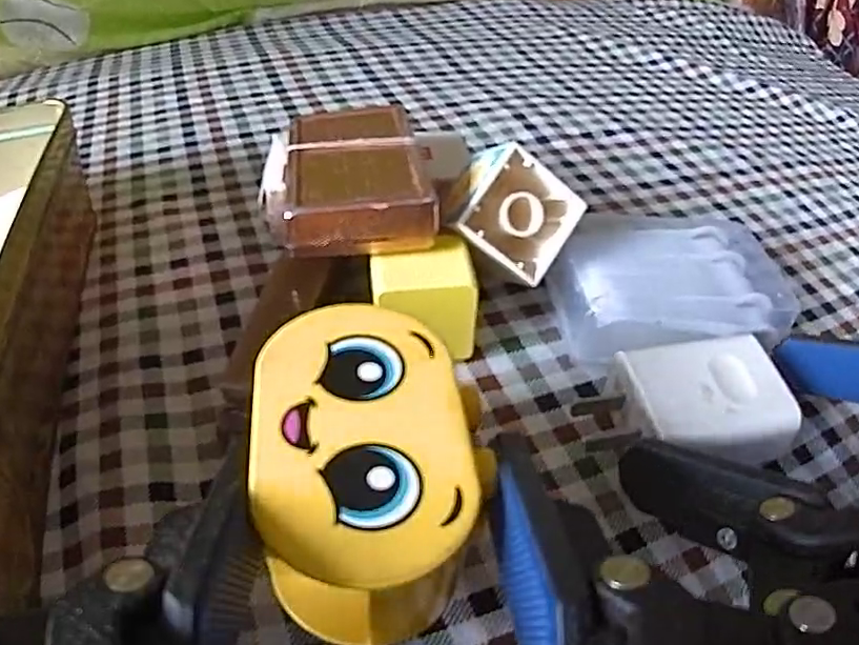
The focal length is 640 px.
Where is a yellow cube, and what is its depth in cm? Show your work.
Location: (428, 286)
Opposite edges: (369, 296), (478, 296)
Span in the image = 478 − 369 = 109 px
True span ≈ 3.0 cm
Depth = focal length × true span ÷ span in the image = 640 × 3.0 ÷ 109 = 17.6 cm
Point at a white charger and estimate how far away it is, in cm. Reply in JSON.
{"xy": [707, 402], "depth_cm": 14.9}
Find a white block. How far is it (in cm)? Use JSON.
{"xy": [517, 213], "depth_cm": 18.9}
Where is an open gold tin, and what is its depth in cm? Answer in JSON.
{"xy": [18, 328], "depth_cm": 14.8}
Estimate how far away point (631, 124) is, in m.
0.319
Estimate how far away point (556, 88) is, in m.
0.357
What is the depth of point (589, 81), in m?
0.370
